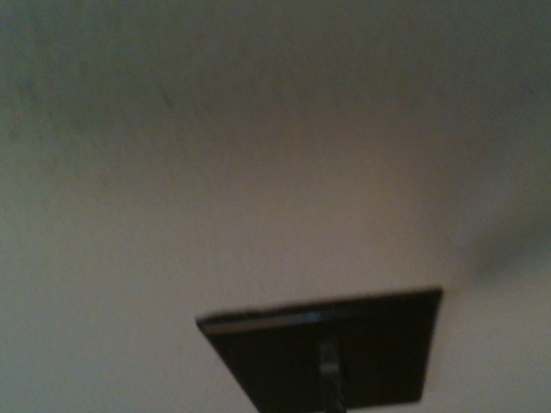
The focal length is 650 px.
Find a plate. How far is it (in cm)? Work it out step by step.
Position in the image: (384, 345)
Edge pixels: (232, 372), (430, 348)
Size in pixels = √((430 - 232)² + (372 - 348)²) = 199 px
Actual size ≈ 6.5 cm
Distance from the camera = focal length · actual size / size in pixels = 650 · 6.5 / 199 = 21.2 cm
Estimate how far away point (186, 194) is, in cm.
14.2
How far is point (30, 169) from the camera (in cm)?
13.2
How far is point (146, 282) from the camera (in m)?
0.169
